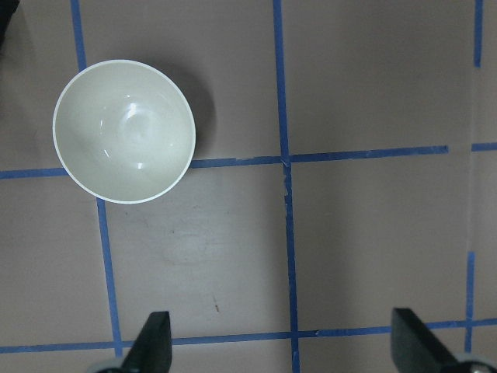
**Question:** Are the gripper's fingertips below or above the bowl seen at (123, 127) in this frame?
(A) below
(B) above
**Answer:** A

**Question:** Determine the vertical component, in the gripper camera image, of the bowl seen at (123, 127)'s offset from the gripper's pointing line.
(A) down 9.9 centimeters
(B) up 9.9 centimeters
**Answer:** B

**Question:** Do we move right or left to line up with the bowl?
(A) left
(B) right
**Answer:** A

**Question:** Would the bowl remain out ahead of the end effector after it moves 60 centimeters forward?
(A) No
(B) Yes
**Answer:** A

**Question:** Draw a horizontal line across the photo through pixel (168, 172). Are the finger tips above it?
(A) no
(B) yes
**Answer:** A

